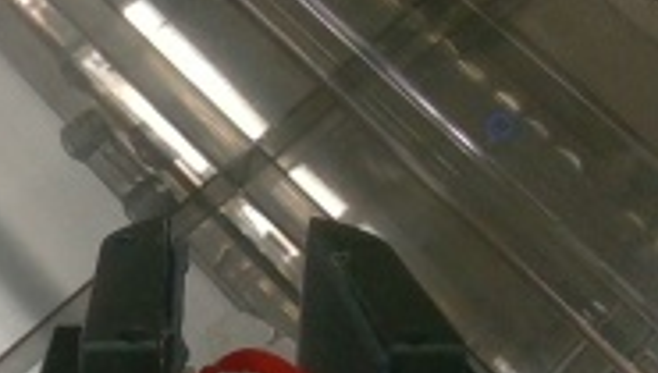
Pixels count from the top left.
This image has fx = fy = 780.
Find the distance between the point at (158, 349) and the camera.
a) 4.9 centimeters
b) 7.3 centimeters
b
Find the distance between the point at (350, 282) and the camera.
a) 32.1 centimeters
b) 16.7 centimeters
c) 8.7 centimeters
c
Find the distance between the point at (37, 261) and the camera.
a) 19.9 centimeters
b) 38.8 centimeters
a
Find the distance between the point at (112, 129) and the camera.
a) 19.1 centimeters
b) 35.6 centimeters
a
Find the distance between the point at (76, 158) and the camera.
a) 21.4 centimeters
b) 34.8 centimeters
a
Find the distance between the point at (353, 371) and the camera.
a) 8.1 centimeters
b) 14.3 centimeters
a
